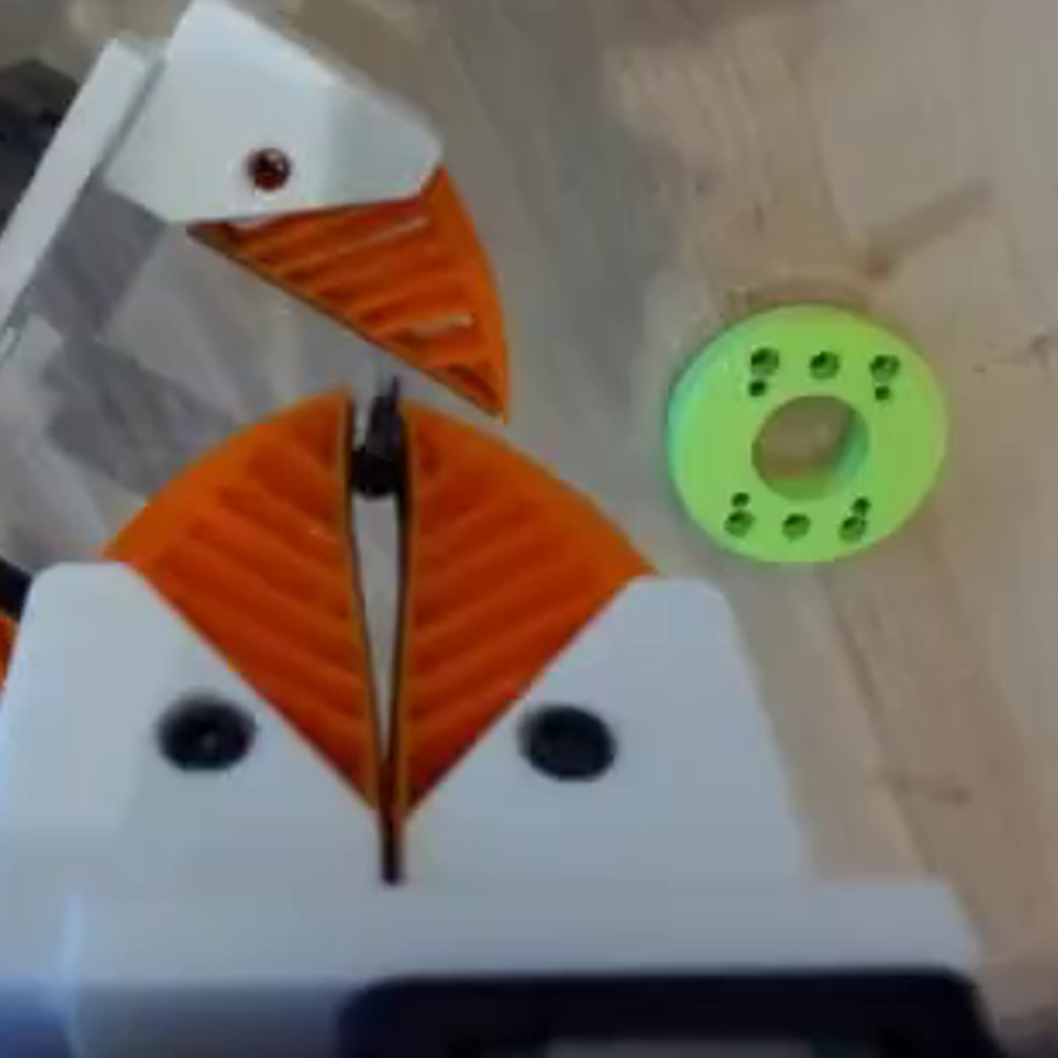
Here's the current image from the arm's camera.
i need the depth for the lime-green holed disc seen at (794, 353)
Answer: Looks like 40.4 centimeters.
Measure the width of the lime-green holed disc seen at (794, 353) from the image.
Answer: Looks like 9.0 centimeters.
